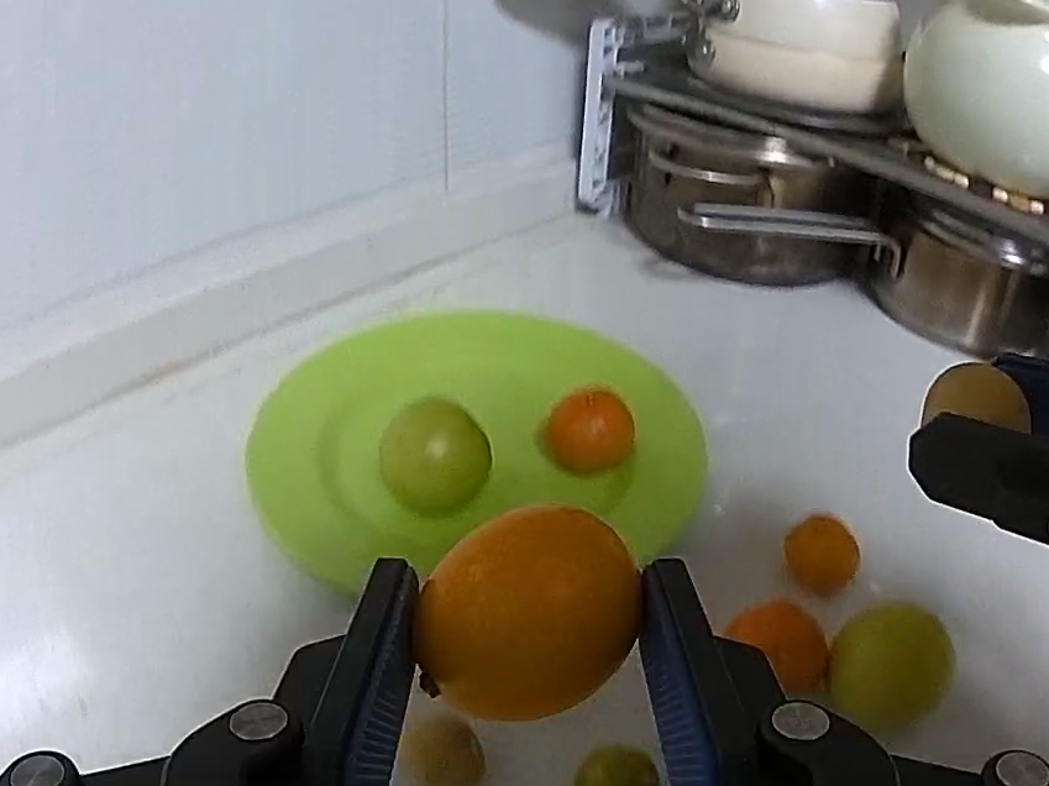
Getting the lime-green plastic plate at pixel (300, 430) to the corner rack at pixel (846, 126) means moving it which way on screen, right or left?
right

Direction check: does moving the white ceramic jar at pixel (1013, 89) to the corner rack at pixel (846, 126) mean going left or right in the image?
left

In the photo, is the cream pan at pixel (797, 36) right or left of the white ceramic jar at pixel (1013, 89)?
left

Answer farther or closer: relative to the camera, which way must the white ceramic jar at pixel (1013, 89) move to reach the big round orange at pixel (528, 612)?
closer

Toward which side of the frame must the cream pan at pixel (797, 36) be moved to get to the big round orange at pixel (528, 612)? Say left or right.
left

